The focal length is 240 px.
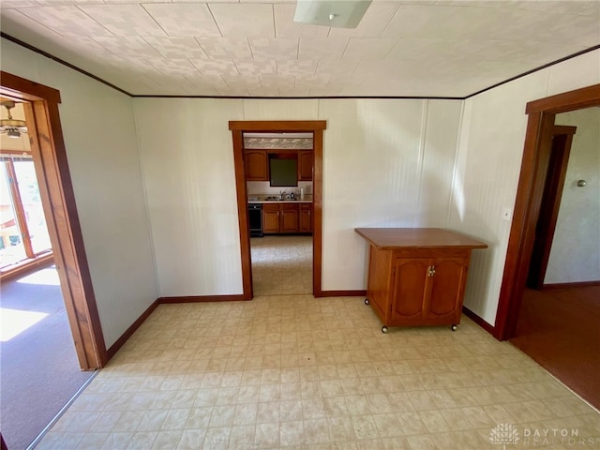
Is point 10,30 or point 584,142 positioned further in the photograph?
point 584,142

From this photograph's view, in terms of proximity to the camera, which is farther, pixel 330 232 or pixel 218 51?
pixel 330 232

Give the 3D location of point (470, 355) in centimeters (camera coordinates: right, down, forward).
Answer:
(144, 110, 202)

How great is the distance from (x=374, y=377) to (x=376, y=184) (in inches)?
74.9

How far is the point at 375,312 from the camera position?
261cm

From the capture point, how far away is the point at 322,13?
1179 millimetres

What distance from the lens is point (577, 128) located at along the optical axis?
2746 millimetres

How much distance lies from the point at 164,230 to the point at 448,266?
2971 millimetres

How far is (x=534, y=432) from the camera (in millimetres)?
1413

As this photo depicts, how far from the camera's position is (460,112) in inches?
102

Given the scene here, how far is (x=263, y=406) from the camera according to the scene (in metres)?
1.59

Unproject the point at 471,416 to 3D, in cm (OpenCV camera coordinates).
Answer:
(108, 121, 151)

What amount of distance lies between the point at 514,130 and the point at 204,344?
130 inches

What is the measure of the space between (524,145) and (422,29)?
1375 millimetres

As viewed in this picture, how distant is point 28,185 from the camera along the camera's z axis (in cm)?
418

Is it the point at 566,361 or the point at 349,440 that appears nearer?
the point at 349,440

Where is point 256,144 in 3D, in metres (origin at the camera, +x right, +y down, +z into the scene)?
(-1.06, -1.95, 5.81)

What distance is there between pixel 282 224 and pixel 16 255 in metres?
4.73

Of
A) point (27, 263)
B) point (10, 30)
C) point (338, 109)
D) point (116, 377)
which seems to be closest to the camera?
point (10, 30)

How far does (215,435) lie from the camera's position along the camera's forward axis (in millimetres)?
1420

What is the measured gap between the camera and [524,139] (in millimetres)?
1959

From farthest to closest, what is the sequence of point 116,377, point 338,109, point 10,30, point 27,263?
point 27,263 > point 338,109 > point 116,377 > point 10,30

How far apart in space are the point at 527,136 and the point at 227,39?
92.7 inches
